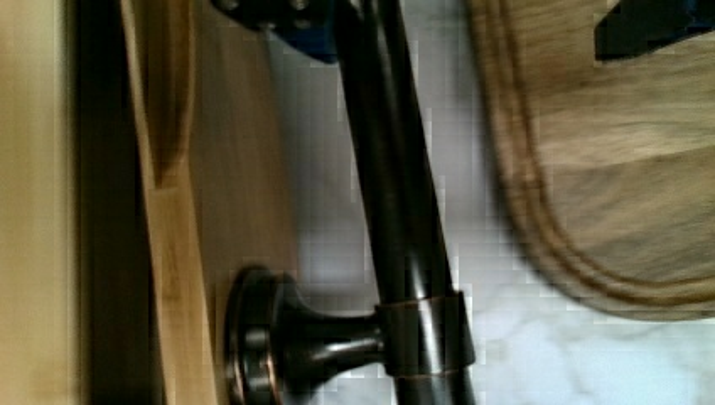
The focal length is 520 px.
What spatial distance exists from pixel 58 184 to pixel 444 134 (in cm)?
16.1

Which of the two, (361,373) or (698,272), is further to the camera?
(361,373)

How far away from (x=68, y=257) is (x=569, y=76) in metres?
0.192

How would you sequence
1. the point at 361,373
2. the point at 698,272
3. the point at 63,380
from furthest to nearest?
the point at 361,373 → the point at 698,272 → the point at 63,380

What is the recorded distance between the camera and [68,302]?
0.109 meters

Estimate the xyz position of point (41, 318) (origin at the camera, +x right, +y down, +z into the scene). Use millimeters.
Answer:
(-68, 25, 109)

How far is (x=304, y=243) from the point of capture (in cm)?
23.9

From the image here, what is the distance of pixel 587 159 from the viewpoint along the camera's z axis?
8.33 inches

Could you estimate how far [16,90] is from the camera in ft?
0.381

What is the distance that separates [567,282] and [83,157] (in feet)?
0.567

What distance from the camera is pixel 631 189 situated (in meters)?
0.208

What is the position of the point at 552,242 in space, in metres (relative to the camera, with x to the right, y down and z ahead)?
(0.075, 0.018, 0.209)

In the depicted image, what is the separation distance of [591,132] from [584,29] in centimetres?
4.4

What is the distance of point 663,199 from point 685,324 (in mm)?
54

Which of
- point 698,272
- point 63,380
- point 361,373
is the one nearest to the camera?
point 63,380

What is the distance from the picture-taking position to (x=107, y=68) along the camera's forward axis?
131 millimetres

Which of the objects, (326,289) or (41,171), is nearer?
(41,171)

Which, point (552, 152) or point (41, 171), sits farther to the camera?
point (552, 152)

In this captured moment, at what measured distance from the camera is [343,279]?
0.771 ft

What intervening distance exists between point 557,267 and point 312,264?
10.5 centimetres

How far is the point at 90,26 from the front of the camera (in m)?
0.126

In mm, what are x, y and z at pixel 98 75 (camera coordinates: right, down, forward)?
(-65, -30, 127)

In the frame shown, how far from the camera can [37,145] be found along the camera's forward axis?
0.374 ft
